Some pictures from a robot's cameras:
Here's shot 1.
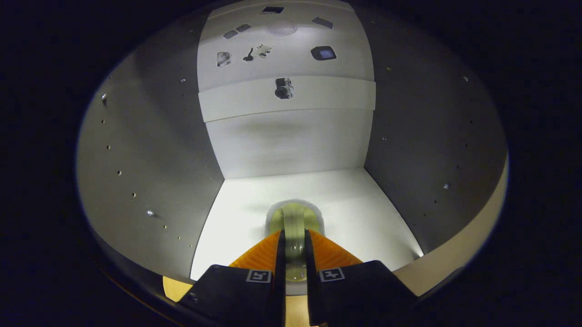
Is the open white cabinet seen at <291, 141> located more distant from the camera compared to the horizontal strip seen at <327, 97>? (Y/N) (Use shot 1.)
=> Y
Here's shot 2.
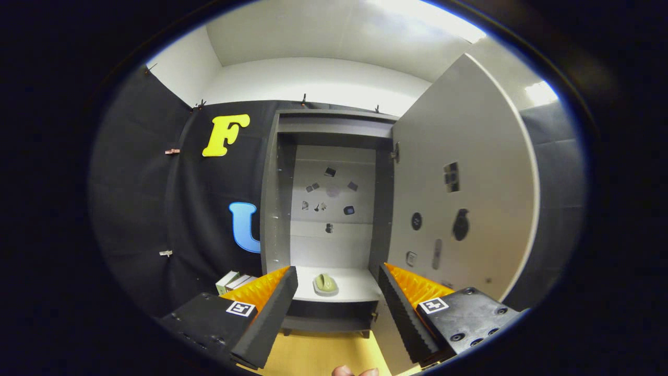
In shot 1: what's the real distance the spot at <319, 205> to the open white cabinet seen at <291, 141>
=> 0.150 meters
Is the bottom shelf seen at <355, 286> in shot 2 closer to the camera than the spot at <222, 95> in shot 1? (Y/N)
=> N
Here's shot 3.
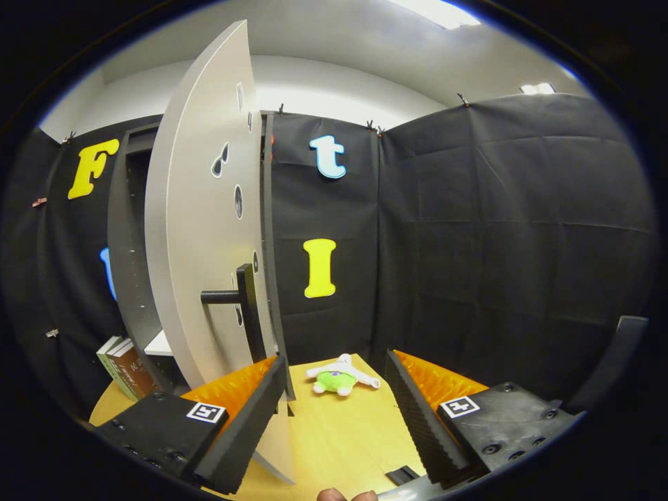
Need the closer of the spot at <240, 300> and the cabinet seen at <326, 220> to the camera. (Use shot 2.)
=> the spot at <240, 300>
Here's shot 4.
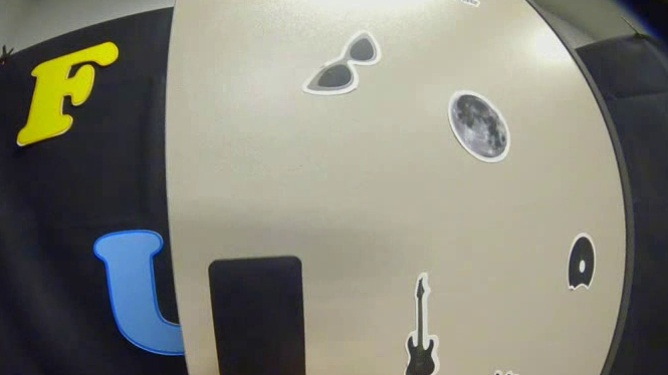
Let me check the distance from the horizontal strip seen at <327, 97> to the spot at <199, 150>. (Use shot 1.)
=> 0.258 meters
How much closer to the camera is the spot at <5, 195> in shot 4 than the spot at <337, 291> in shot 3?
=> 0.606 meters
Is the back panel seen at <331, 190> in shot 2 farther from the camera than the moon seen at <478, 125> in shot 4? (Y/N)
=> Y
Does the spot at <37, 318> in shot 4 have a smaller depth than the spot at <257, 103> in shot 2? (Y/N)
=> Y
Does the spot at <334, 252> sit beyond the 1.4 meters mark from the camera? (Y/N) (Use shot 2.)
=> N
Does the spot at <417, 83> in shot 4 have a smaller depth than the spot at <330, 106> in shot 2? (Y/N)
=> Y
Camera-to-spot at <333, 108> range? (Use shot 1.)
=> 0.253 meters
